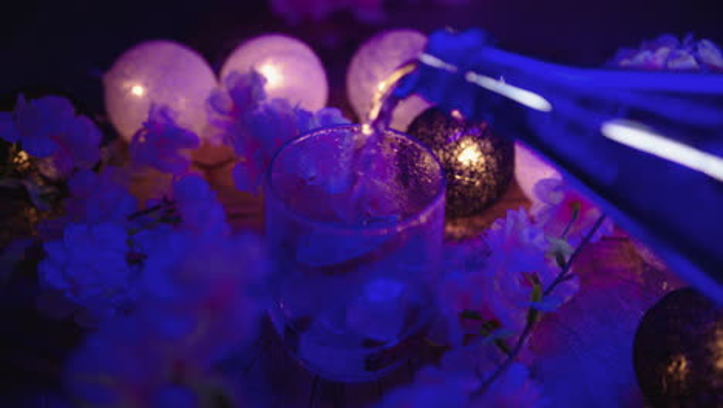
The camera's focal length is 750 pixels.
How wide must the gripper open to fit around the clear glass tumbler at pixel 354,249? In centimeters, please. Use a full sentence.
The span of the clear glass tumbler at pixel 354,249 from edge to edge is 7.7 centimeters.
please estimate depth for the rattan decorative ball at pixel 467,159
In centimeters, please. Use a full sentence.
The range from the camera to the rattan decorative ball at pixel 467,159 is 41.0 centimeters.
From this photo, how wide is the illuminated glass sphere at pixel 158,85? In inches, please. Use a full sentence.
The real width of the illuminated glass sphere at pixel 158,85 is roughly 2.7 inches.
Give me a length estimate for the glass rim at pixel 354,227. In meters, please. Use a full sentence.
Measured along its longest side, the glass rim at pixel 354,227 is about 0.076 meters.
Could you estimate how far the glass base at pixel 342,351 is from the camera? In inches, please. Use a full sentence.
From the viewpoint of this photo, the glass base at pixel 342,351 is 13.0 inches away.
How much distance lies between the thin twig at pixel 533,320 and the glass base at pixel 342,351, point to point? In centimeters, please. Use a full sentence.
The Euclidean distance from the thin twig at pixel 533,320 to the glass base at pixel 342,351 measures 8.4 centimeters.
